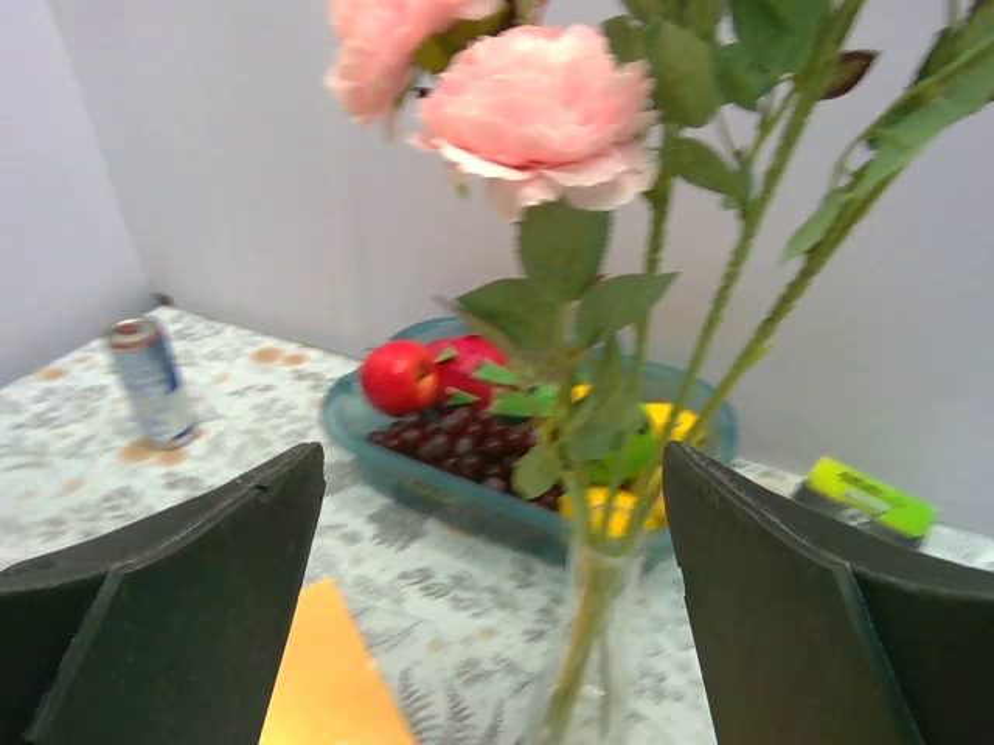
(1) between the can at x=135, y=340 and the floral-print cloth at x=457, y=612 which is further from camera
Solution: the can
(2) how long is the thing, the can at x=135, y=340
Solution: 5.5 in
